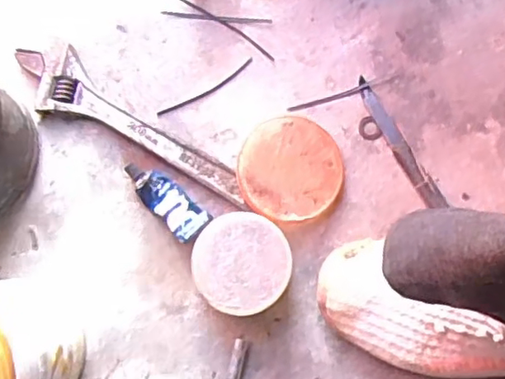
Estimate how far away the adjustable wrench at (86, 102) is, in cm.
57.0
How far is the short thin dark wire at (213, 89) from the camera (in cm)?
59.3
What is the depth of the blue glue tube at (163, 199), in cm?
55.9
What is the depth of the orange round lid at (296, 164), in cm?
56.6
